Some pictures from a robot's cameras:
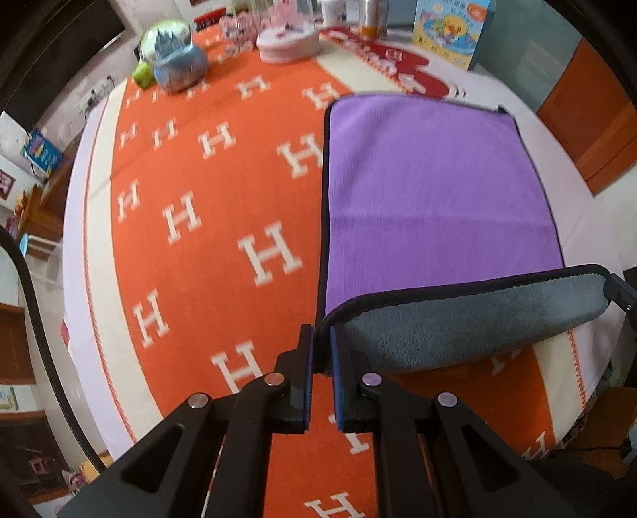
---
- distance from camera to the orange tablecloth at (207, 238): 225 mm
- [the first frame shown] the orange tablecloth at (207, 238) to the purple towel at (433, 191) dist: 227 mm
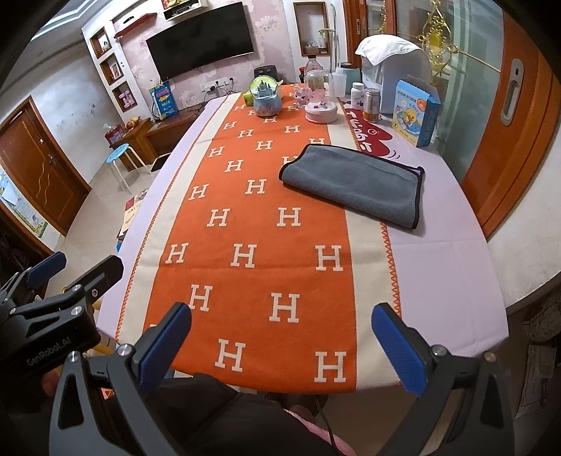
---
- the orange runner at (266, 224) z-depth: 406 mm
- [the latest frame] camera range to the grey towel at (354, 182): 417 mm
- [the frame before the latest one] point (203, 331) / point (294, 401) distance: 169 mm
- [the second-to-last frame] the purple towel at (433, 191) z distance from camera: 210 mm
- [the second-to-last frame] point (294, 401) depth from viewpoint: 68 mm
